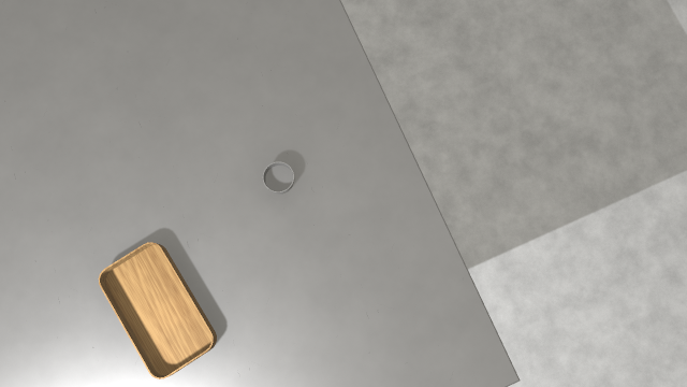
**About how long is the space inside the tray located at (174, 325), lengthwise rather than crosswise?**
5.7 in

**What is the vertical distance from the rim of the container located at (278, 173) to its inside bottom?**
0.5 in

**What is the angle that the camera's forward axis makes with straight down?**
10°

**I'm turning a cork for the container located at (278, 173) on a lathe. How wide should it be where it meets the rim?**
1.4 in

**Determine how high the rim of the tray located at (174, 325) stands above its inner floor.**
0.7 in

